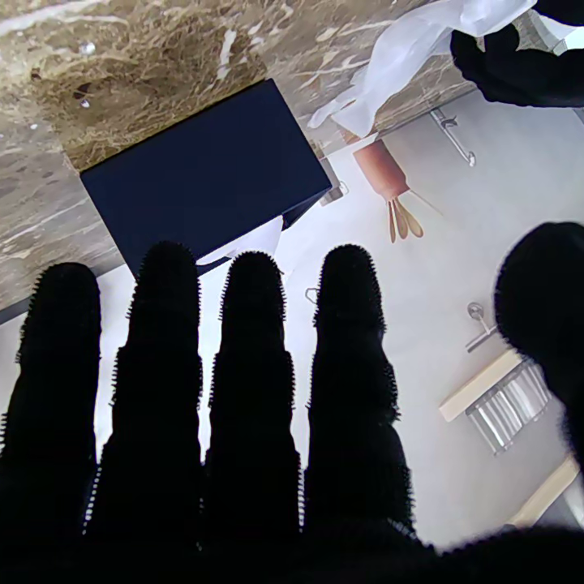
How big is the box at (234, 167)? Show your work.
Physical span ≈ 12.5 cm
Edge pixels: (109, 232), (303, 133)
Span in the image = √((303 - 109)² + (232 - 133)²) = 218 px
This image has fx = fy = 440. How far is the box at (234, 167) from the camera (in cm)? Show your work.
Distance = focal length × physical span / span in the image = 440 × 12.5 / 218 = 25.2 cm
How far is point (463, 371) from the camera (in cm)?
71.6
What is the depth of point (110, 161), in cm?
25.0
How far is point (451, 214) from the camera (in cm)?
77.5
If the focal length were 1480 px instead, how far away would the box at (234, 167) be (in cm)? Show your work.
Distance = focal length × physical span / span in the image = 1480 × 12.5 / 218 = 84.9 cm
